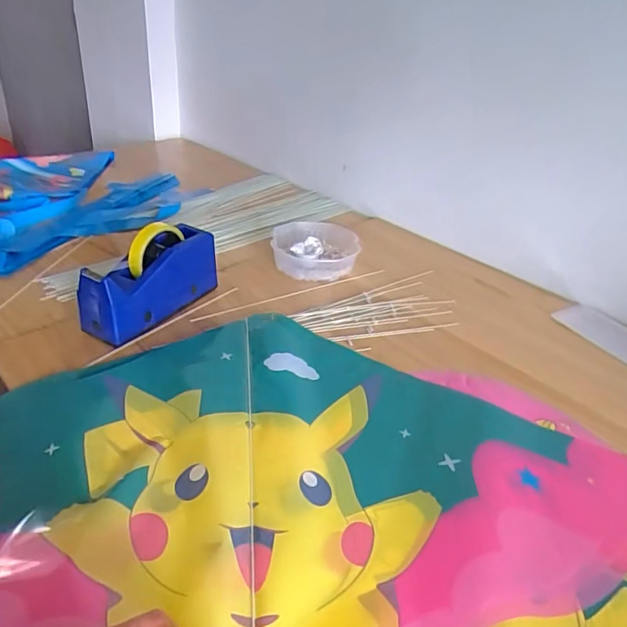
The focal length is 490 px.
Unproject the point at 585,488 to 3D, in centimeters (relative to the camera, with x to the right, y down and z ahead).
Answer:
(28.3, 18.1, 51.0)

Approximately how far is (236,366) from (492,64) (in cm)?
67.2

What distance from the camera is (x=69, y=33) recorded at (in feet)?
6.791

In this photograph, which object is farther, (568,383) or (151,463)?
(568,383)

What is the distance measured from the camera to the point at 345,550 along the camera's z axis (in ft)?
1.406

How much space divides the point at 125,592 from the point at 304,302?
487 mm

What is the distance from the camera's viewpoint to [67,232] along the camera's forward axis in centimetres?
93.0

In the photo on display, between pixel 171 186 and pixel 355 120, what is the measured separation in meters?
0.486

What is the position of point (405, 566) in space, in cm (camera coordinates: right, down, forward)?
(7.8, 21.7, 42.1)

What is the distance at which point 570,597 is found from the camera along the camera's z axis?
0.410 meters

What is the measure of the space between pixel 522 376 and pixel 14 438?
618mm

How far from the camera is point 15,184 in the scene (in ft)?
3.659

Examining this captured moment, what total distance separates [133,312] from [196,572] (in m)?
0.361

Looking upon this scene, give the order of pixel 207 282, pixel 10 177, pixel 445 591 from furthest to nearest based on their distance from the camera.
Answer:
pixel 10 177, pixel 207 282, pixel 445 591

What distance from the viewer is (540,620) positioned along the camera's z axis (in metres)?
0.388

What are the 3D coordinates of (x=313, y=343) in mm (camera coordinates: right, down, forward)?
(1, 41, 673)

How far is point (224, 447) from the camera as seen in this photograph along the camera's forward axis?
0.494 meters

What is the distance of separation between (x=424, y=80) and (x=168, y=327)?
58.4cm

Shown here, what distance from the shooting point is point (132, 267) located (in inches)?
26.05

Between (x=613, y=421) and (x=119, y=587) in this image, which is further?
(x=613, y=421)

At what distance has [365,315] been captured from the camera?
2.457 ft

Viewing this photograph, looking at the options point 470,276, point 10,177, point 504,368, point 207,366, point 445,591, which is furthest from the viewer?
point 10,177

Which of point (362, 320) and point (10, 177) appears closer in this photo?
point (362, 320)
